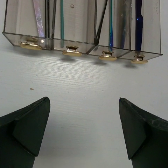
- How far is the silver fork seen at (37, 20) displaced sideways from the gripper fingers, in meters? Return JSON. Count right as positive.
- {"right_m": -0.105}
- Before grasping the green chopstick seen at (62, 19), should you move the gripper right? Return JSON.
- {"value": false}
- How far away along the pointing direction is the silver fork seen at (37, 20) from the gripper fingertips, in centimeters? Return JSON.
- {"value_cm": 20.7}
